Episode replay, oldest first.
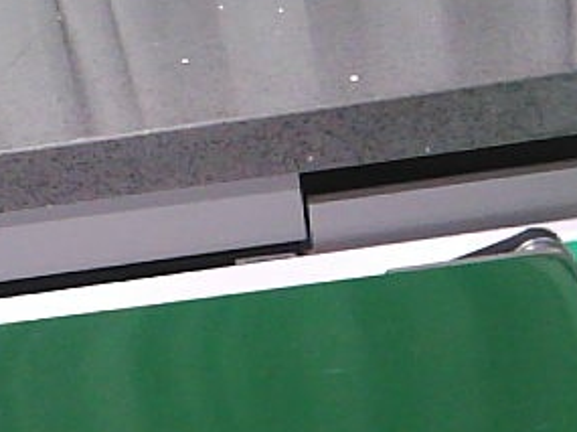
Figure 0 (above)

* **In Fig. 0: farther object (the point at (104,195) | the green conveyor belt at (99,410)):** the point at (104,195)
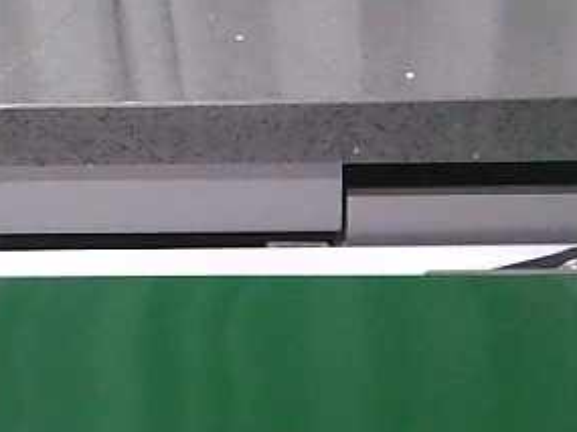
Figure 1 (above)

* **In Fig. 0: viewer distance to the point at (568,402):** 33.1 centimetres
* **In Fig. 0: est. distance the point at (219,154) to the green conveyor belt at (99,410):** 25.6 centimetres
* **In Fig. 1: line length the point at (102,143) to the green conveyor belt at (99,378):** 25.9 centimetres
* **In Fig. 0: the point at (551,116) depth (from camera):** 59.2 centimetres
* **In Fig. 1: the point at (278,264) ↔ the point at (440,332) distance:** 22.8 centimetres
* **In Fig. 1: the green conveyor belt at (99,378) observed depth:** 36.3 centimetres
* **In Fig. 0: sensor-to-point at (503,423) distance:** 32.5 centimetres
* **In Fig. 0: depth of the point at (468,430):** 32.4 centimetres
